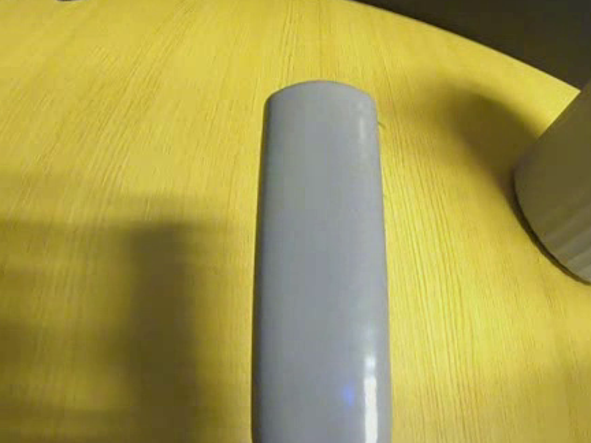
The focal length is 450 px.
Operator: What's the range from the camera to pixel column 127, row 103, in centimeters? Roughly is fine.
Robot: Roughly 34 centimeters.
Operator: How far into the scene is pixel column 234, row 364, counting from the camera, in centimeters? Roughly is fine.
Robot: Pixel column 234, row 364 sits about 24 centimeters away.
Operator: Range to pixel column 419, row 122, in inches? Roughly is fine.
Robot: Estimated at 17 inches.
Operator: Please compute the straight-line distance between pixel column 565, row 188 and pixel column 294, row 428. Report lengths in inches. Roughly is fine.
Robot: 14 inches or so.
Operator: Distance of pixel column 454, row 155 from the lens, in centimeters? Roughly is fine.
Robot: 42 centimeters.
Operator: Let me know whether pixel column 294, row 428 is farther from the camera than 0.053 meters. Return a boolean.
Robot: True
